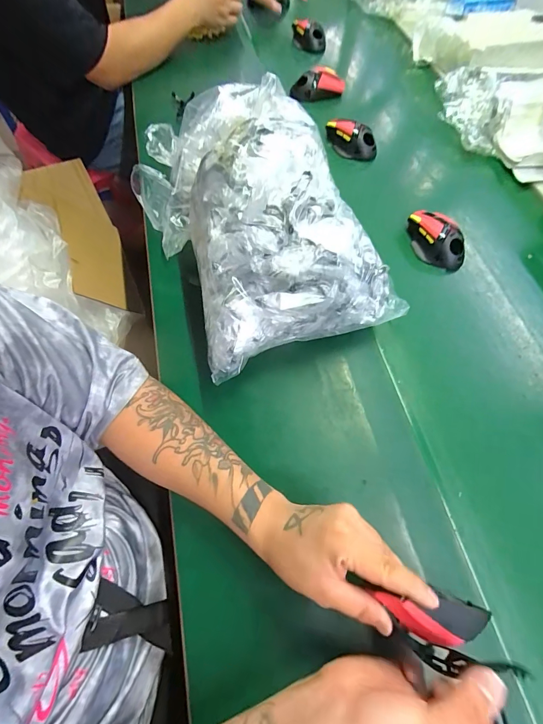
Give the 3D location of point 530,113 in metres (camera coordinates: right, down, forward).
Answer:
(0.457, -0.438, 0.609)

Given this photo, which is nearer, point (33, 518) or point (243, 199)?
point (33, 518)

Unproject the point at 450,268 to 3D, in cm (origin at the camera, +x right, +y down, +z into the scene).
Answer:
(27.9, -14.5, 54.0)

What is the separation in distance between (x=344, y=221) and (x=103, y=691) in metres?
0.547

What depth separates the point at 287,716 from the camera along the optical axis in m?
0.247

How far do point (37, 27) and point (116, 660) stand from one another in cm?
104.0

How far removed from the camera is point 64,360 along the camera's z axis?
0.315 metres

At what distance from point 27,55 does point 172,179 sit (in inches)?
19.31

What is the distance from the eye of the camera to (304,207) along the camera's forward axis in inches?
16.42

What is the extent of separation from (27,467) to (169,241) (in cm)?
39.6

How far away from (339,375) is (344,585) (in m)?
0.240

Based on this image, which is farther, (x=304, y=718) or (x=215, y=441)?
(x=215, y=441)

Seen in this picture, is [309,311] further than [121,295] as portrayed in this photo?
No

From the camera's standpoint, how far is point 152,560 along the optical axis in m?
0.431

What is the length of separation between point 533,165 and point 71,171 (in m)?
1.036

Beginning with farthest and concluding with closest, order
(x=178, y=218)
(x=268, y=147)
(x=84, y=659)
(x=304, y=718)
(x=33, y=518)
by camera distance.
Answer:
(x=178, y=218)
(x=268, y=147)
(x=84, y=659)
(x=33, y=518)
(x=304, y=718)

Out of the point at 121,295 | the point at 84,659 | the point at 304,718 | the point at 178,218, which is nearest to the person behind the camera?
the point at 304,718

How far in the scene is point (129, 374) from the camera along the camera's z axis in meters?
0.379

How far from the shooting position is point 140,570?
1.313 feet

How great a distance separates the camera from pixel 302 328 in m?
0.422

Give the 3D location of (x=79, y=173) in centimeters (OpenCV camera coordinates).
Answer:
(-50.6, -49.5, 91.1)

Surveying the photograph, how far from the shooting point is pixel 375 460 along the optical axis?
0.412 meters

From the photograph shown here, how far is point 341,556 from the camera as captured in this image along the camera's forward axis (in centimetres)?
27.7
